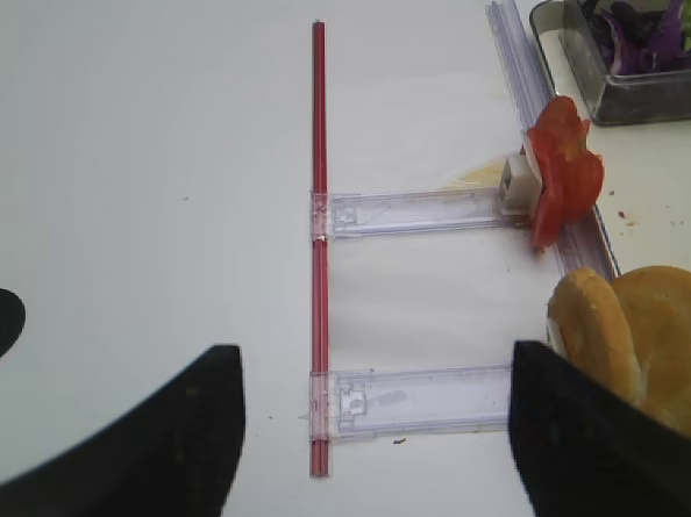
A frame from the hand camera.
| the tomato slices at <562, 174> lateral position vs fingertips (millimetres) | 120 right |
| the tomato slices at <562, 174> approach depth from fingertips (millimetres) | 249 |
